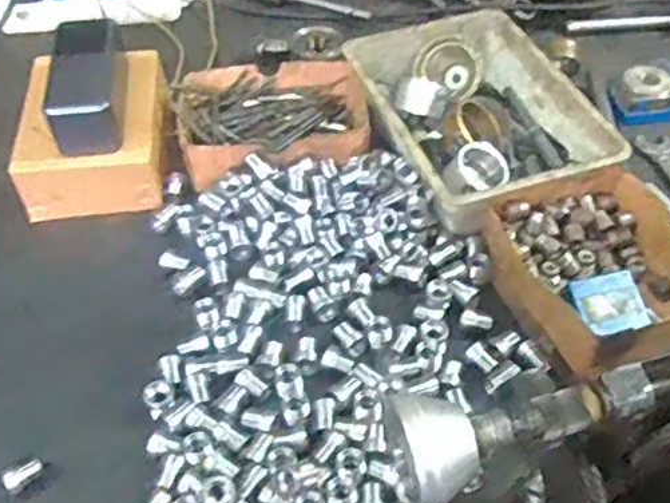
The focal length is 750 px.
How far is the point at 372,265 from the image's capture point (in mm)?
607

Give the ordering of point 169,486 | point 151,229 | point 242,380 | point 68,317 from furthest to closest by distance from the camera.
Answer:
point 151,229 > point 68,317 > point 242,380 > point 169,486

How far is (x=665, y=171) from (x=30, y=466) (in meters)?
0.595

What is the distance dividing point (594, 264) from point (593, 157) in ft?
0.345

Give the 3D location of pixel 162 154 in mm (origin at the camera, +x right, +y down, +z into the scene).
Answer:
(-156, -88, 688)

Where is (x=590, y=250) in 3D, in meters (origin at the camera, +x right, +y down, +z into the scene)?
(0.210, -0.001, 0.608)

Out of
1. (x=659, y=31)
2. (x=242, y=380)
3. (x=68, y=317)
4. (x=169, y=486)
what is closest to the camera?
(x=169, y=486)

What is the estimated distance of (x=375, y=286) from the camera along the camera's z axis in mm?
594

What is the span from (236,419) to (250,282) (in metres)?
0.128

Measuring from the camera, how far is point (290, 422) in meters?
0.510

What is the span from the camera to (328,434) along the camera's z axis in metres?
0.498

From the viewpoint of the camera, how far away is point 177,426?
1.663ft

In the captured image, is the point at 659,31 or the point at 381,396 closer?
the point at 381,396

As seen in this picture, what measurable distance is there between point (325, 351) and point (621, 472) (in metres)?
0.239

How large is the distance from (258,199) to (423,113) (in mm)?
181

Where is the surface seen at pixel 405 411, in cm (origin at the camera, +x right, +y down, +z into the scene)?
(3.0, 6.9, 31.7)

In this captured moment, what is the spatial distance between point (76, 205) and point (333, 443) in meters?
0.328

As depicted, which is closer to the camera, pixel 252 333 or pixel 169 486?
pixel 169 486

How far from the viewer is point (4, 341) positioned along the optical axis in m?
0.565

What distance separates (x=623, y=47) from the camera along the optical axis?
0.860 m

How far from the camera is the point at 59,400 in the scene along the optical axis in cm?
55.3

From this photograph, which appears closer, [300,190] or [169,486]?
[169,486]

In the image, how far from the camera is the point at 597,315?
1.791 feet
